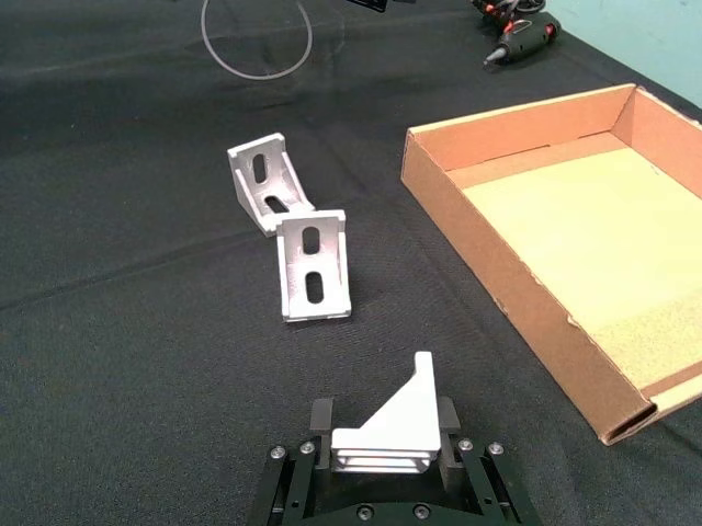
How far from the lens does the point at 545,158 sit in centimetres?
33.0

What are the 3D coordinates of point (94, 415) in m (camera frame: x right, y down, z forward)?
(-0.113, 0.067, 0.190)

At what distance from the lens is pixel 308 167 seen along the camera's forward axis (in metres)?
0.31

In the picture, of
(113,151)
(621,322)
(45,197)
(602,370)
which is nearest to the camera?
(602,370)

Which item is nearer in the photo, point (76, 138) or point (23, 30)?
point (76, 138)

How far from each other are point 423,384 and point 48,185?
10.94 inches

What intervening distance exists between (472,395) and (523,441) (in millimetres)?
29

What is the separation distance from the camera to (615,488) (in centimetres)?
18.2

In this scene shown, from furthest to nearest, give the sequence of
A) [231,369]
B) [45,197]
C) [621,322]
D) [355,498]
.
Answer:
1. [45,197]
2. [621,322]
3. [231,369]
4. [355,498]

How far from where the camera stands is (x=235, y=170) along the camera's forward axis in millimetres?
256

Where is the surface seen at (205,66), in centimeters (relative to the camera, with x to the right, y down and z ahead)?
(-13.2, -18.2, 39.3)

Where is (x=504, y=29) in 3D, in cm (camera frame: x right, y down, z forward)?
(16.4, -25.1, 45.6)

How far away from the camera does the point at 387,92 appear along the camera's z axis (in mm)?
383

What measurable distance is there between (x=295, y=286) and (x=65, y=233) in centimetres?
14.8

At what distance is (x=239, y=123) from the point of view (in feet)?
1.12

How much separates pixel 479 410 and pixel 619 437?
2.35 inches

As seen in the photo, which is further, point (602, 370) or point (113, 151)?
point (113, 151)

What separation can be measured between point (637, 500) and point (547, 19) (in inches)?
18.04

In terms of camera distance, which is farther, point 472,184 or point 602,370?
point 472,184

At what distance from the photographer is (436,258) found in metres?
0.26

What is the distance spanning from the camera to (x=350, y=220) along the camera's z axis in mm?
278

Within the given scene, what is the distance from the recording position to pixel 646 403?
166 mm

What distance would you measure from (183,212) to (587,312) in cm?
24.8
